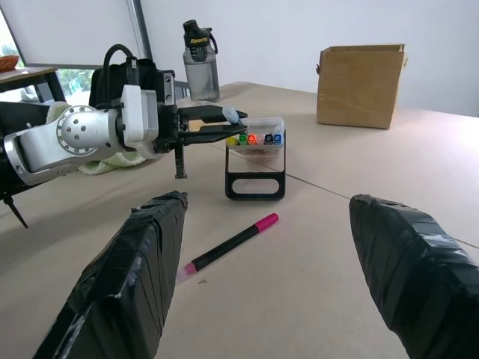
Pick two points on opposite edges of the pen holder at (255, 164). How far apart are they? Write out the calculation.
True size: about 9.7 cm
Endpoints: (255, 120), (255, 200)
Size in the image = 200 - 120 = 80 px
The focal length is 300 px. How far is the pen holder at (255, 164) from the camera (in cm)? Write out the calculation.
Distance from the camera = focal length * true size / size in the image = 300 * 9.7 / 80 = 36.4 cm
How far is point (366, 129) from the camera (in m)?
0.526
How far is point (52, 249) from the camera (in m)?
0.330
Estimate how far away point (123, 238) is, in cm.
6.7
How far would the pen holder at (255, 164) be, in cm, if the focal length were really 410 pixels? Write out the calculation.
Distance from the camera = focal length * true size / size in the image = 410 * 9.7 / 80 = 49.7 cm
